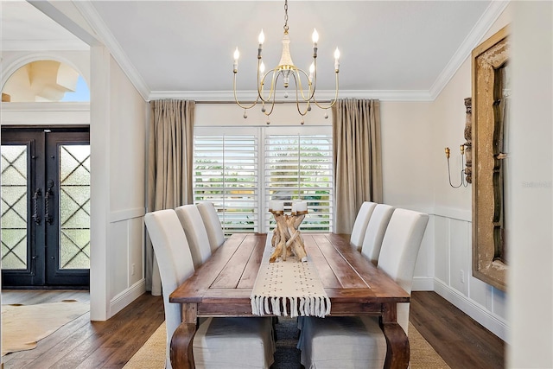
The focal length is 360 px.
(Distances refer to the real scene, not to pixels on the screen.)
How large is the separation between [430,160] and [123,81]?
11.7 ft

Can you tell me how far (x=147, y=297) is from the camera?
406cm

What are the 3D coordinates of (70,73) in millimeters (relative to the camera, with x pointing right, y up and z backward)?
(-2449, 1314, -4238)

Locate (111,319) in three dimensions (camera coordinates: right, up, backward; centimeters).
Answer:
(-154, -126, -333)

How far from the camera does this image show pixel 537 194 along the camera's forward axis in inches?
13.9

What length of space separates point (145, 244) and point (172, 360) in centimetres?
291

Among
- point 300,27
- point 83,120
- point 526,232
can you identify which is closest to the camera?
point 526,232

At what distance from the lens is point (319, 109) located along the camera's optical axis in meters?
4.35

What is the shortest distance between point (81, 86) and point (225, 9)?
2257 mm

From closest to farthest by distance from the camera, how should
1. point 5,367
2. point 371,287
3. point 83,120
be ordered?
point 371,287 < point 5,367 < point 83,120

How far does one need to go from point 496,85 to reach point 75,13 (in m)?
3.38

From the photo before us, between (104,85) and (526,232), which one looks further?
(104,85)

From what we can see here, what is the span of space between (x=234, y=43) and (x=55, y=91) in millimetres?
2355

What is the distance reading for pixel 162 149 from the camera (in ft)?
13.9

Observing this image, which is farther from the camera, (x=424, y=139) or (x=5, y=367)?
(x=424, y=139)

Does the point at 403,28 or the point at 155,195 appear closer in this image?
the point at 403,28

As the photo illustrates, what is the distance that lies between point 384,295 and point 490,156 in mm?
1863

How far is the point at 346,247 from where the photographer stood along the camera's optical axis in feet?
9.03

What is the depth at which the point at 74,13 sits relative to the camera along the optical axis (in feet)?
9.44

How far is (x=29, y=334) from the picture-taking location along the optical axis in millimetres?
2947

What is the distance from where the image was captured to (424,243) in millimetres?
4273

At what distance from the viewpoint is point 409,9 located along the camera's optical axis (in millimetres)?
3008

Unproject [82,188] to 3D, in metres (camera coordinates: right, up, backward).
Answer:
(-2.33, -0.05, -4.29)
